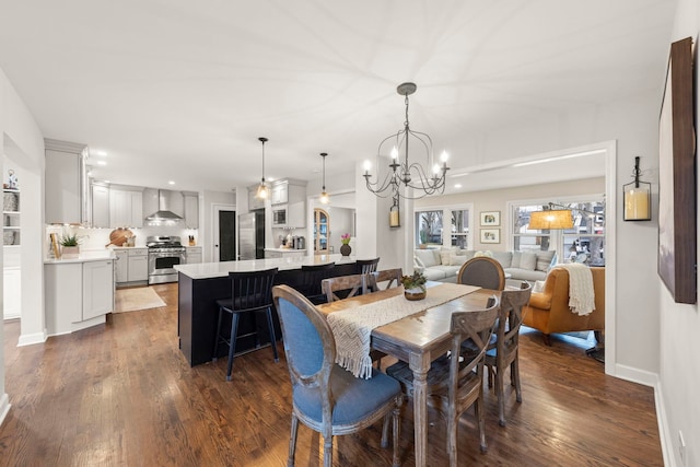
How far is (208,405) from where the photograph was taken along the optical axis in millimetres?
2096

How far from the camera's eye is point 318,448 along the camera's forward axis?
5.51ft

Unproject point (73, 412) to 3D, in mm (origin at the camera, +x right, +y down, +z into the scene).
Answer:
(-1886, 1225, 1997)

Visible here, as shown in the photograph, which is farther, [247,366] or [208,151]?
[208,151]

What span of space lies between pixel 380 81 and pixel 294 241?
4391 mm

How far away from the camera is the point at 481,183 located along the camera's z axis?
20.8ft

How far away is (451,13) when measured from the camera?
1.54 metres

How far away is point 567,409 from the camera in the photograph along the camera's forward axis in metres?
2.04

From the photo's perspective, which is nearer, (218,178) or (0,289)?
(0,289)

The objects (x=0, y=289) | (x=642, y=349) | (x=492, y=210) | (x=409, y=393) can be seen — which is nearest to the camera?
(x=409, y=393)

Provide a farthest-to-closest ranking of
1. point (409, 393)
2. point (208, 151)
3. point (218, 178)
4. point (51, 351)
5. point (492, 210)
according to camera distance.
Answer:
point (492, 210) → point (218, 178) → point (208, 151) → point (51, 351) → point (409, 393)

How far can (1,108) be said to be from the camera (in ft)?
6.58

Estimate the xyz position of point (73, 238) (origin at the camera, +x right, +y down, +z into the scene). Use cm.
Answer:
(-380, 8, 402)

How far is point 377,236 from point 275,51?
2889 millimetres

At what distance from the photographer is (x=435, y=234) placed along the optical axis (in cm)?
840

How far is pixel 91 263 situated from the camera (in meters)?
3.76

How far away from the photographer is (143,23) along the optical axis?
1.61 meters

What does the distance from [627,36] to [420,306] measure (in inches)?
81.0

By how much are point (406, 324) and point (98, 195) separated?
24.8 ft

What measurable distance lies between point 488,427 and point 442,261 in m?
5.41

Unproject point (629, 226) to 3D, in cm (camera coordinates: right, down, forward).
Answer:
(236, -6, 247)

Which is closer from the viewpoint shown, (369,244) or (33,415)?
(33,415)

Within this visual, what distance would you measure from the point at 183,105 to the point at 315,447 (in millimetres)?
2888
